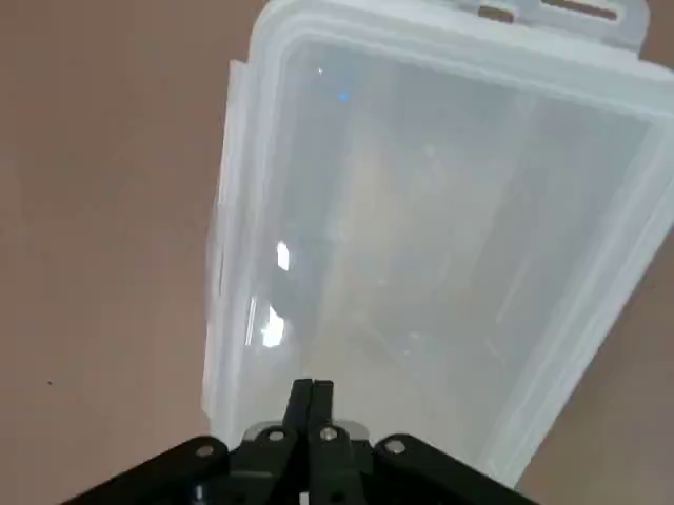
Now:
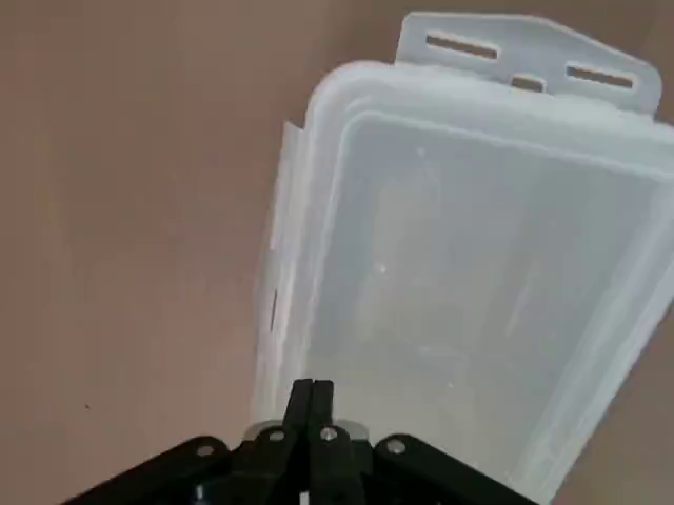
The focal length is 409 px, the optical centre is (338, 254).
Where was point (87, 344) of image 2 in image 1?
[48, 318]
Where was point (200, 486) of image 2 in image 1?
on the gripper
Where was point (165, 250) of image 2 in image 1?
[127, 219]
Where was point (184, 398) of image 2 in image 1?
[151, 376]
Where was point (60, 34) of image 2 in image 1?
out of view
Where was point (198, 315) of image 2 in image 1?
[163, 288]
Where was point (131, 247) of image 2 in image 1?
[90, 215]
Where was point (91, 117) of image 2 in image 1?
[40, 70]
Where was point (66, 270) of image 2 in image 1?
[22, 239]
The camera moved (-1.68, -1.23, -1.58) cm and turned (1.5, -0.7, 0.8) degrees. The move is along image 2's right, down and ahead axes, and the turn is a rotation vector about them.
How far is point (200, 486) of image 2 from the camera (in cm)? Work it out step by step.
In image 1: it moves with the camera, so can't triangulate
Depth ≈ 8.9 cm
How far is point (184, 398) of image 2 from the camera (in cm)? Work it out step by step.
In image 1: (151, 376)
Lens distortion: small
With the camera's turn undone = (151, 376) rotated by (-1.5, 0.7, -0.8) degrees = (157, 390)
Disparity in x = 157 − 184 = -27 px
Pixels from centre = 157 − 338 = -181 px
Depth = (focal length × move right − pixels from centre × move ahead) / disparity = (409 × (-1.68) − (-181) × (-1.58)) / (-27) = (-687.12 − 285.98) / (-27) = -973.1 / (-27) = 36.0 cm
